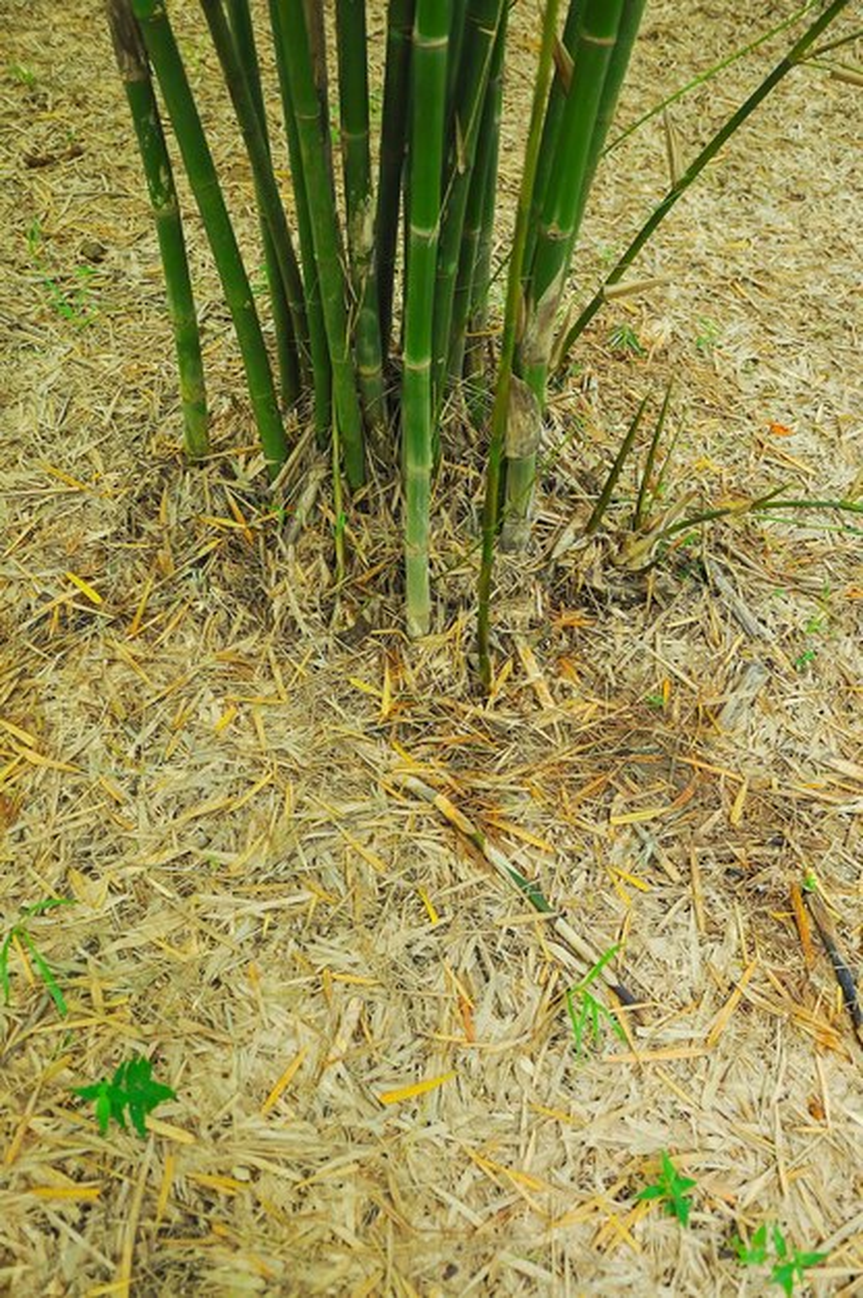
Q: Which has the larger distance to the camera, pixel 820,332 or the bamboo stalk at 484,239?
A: Pixel 820,332, I'd say.
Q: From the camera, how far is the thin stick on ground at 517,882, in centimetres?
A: Around 203 centimetres.
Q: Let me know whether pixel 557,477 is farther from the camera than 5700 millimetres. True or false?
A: False.
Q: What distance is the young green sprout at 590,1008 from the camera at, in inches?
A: I'd estimate 76 inches.
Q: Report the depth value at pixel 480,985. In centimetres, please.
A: Close to 195 centimetres.
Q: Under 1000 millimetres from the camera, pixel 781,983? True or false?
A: False.
